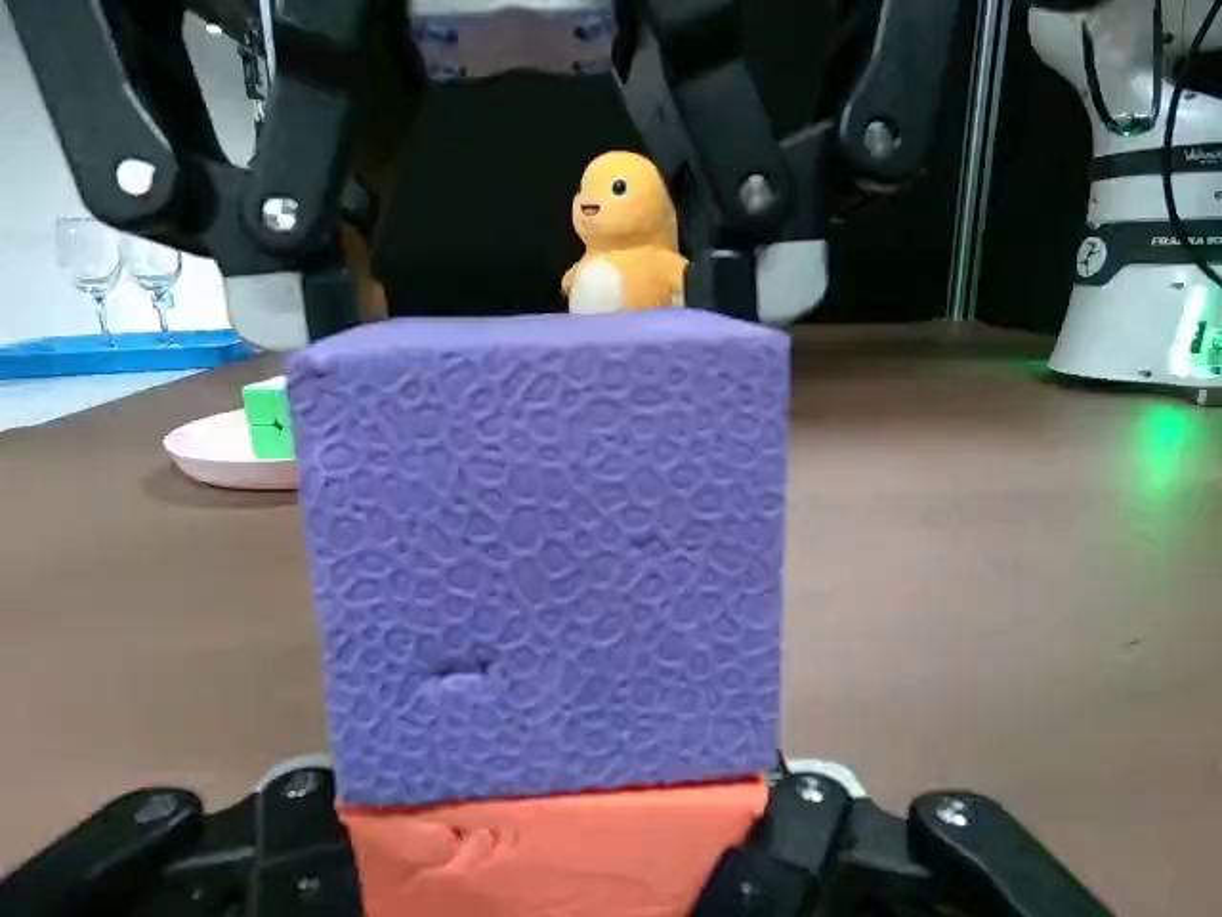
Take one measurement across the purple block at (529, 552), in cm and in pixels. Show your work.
True span: about 5.7 cm
Edges: (313, 570), (781, 532)
Span in pixels = sqrt((781 - 313)^2 + (570 - 532)^2) = 470 px
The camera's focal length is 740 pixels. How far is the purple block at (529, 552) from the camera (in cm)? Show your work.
Depth = focal length * true span / span in pixels = 740 * 5.7 / 470 = 9.0 cm
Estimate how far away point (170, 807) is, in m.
0.10
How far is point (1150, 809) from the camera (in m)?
0.18
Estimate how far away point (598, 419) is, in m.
0.08
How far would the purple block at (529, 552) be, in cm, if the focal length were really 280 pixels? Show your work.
Depth = focal length * true span / span in pixels = 280 * 5.7 / 470 = 3.4 cm
